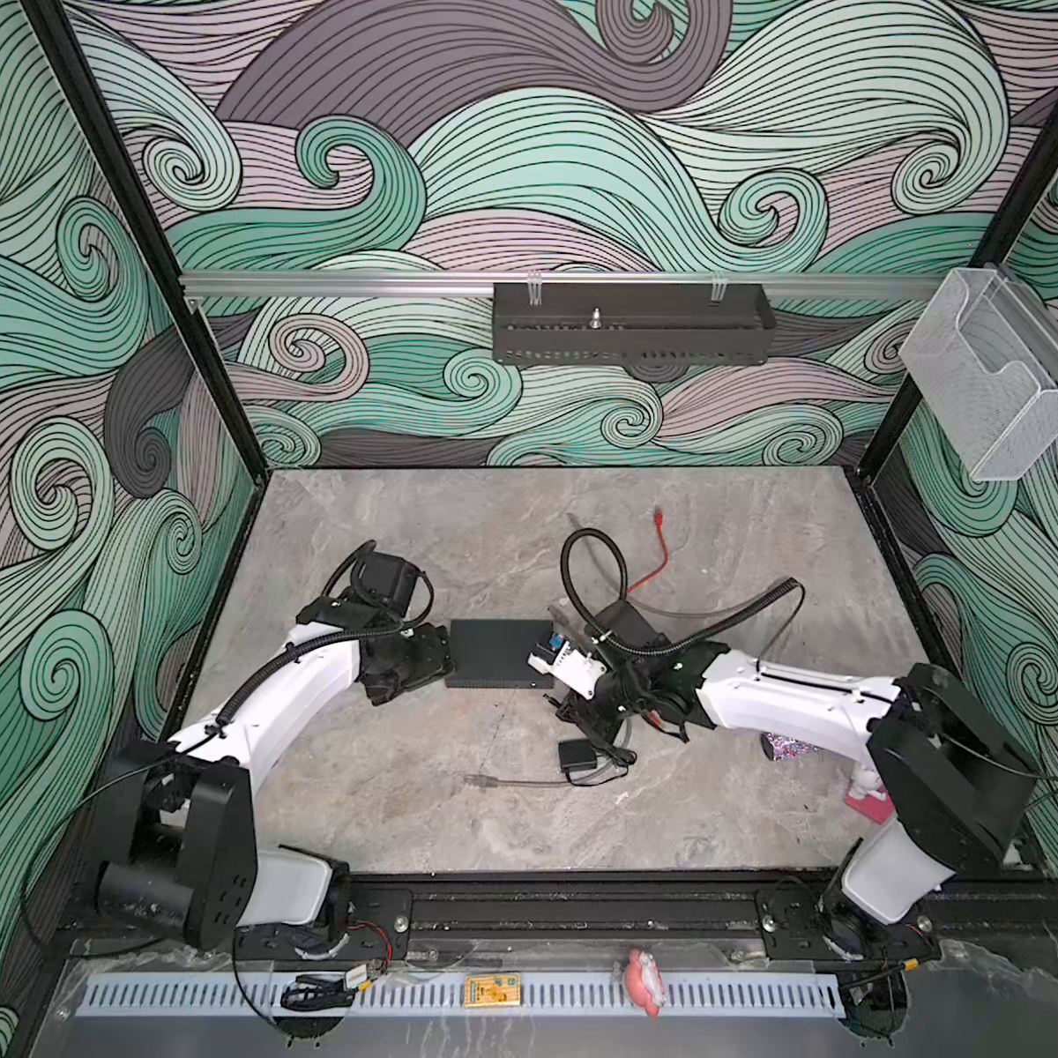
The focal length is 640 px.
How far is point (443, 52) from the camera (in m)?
0.782
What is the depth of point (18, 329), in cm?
70.4
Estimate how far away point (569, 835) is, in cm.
81.9
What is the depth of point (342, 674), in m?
0.592
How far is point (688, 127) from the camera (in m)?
0.834
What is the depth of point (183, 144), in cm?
84.3
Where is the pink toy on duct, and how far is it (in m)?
(645, 981), 0.668 m
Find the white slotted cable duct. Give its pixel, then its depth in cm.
(106, 994), 70.7 cm
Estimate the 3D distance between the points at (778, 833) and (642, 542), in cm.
49.7
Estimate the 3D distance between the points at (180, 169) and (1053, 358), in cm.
117.7
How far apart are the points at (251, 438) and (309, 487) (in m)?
0.142
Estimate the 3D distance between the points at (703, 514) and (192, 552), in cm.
88.5
